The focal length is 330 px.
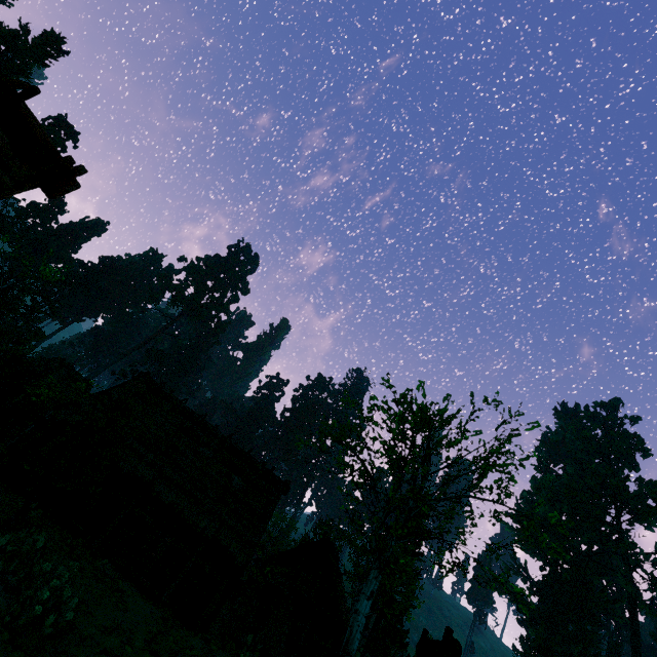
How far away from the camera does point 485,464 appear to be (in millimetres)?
18578

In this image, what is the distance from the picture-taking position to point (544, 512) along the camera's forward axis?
6297 cm

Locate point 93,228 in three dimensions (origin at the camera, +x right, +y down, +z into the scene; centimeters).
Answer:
(-5168, -2205, 7238)

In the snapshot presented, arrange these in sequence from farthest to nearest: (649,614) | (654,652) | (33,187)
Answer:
(654,652)
(649,614)
(33,187)

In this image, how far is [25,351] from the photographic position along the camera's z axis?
2803 centimetres

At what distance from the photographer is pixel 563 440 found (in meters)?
77.8

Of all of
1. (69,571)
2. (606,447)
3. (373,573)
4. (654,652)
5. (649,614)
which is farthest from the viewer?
(654,652)

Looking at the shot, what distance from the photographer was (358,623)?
577 inches

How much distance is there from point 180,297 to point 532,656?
7279 cm

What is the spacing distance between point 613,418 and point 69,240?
120463 millimetres

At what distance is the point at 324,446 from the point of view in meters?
20.2

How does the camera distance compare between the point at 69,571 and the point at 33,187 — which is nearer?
the point at 33,187

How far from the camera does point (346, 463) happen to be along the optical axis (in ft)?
59.8

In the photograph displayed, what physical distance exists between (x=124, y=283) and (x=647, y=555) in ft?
344

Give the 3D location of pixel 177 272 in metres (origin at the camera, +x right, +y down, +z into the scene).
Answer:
(-36.64, -13.54, 79.50)

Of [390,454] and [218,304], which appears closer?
[390,454]

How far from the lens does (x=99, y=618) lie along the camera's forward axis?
443 inches

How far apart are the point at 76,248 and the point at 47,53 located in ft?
119

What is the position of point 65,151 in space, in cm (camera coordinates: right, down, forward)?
(-4764, -3204, 5944)

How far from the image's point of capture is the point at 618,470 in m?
68.8

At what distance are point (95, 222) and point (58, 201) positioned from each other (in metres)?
8.73

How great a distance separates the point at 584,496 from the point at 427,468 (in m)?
60.8

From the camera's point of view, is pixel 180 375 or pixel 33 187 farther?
pixel 180 375
